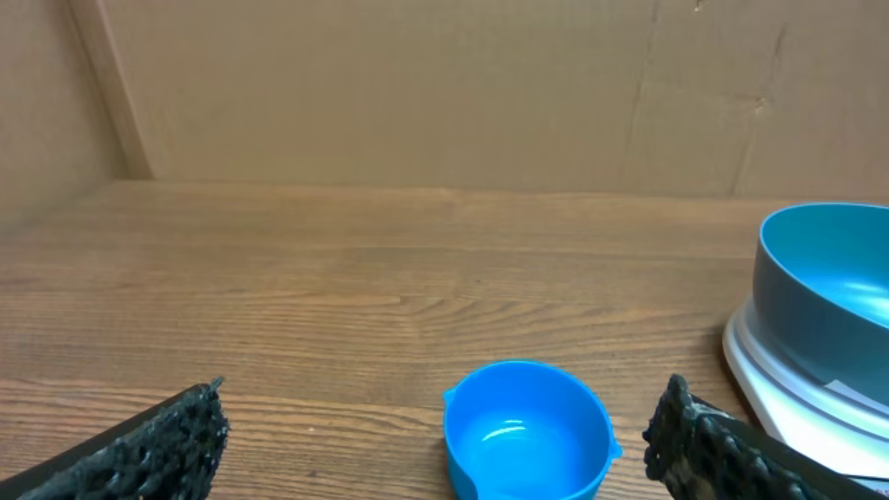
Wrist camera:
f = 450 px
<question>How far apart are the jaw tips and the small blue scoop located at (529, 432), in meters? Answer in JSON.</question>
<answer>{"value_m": 0.204}</answer>
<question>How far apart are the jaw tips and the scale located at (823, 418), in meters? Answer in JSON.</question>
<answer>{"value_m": 0.283}</answer>
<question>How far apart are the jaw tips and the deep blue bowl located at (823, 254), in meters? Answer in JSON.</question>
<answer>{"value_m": 0.366}</answer>
